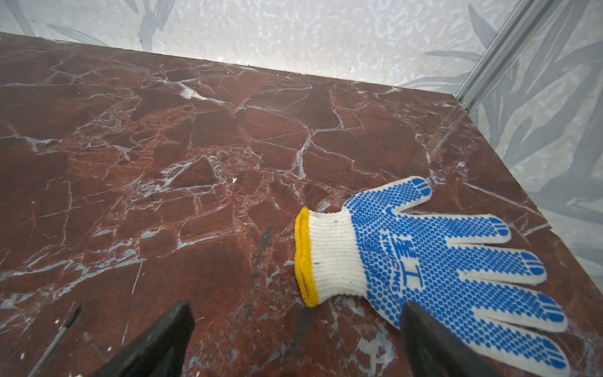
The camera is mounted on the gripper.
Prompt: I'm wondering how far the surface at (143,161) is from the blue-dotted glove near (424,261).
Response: 0.282 metres

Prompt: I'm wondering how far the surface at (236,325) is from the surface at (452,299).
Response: 0.164 metres

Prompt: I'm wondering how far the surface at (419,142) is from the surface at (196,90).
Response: 0.318 metres

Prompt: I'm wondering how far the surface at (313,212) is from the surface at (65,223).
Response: 0.206 metres

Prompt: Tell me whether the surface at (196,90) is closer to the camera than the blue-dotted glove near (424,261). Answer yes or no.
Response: no

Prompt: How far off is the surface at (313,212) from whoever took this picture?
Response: 0.193 metres

